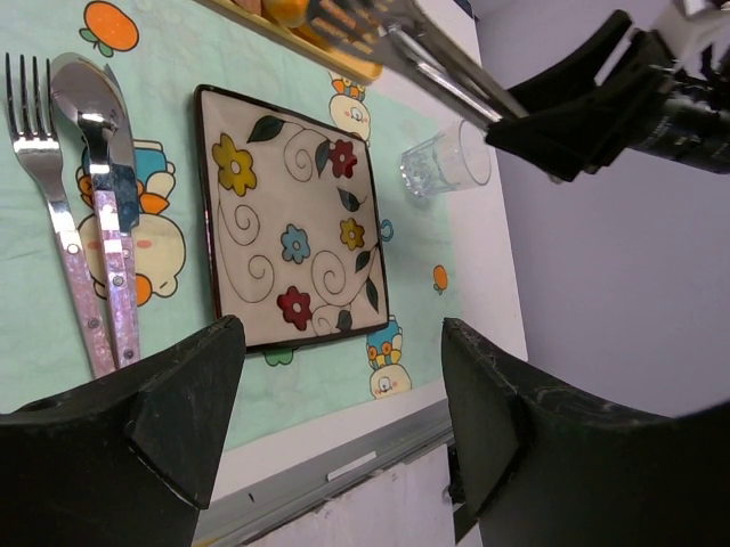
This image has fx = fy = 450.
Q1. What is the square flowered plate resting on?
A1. A pale green patterned tablecloth.

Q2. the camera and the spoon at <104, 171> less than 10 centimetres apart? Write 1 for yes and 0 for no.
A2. 0

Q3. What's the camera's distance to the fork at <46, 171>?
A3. Maybe 26.6 centimetres.

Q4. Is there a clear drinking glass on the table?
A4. Yes, there is.

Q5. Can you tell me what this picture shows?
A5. A robot's view of a table with a pale green cartoon-patterned cloth, a square flowered plate, cutlery, a clear glass, and a black robotic gripper holding a metal utensil.

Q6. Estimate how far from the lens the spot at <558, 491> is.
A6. About 6.4 centimetres.

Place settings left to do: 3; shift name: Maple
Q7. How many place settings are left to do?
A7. 3 place settings

